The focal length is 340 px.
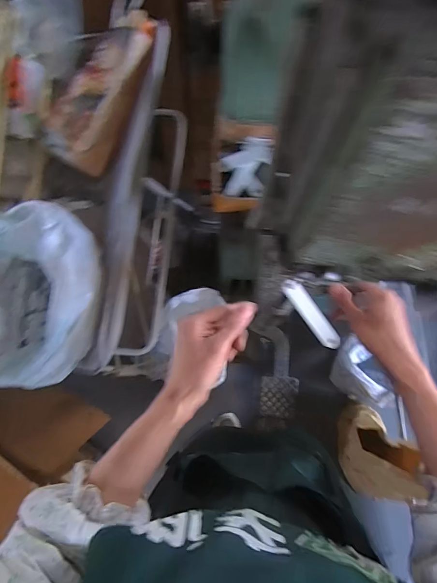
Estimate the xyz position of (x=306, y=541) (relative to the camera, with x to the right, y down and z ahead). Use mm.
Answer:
(77, 217, 296)

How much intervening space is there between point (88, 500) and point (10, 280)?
51.4 cm

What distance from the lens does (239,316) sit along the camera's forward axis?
1.174ft

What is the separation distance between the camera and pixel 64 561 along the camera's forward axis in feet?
0.913

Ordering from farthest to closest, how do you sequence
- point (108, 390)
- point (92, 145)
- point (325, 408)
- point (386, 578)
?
1. point (325, 408)
2. point (108, 390)
3. point (92, 145)
4. point (386, 578)

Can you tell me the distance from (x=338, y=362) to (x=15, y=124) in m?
1.256

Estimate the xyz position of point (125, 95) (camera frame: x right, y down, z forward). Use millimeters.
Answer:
(-185, -390, 678)

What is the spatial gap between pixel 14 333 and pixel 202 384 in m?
0.484

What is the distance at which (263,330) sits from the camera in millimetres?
1236

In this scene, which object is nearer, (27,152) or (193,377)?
(193,377)

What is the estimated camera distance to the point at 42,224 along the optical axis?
51.3cm

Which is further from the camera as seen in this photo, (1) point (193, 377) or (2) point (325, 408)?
(2) point (325, 408)

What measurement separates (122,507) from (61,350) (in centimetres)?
28.7

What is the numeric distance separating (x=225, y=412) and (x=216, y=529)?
1.064 m

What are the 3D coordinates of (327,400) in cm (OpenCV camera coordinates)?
(47.5, 47.5, 148.9)

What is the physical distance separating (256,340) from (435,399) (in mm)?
923

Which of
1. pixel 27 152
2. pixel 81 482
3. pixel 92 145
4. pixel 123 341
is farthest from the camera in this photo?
pixel 123 341

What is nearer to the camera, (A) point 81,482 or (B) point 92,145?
(A) point 81,482

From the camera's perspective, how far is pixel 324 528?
38.7 cm

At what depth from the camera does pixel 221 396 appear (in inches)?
51.35

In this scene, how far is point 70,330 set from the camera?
1.744 feet

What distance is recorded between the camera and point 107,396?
1.111 meters

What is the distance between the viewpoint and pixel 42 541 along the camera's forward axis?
0.286 m
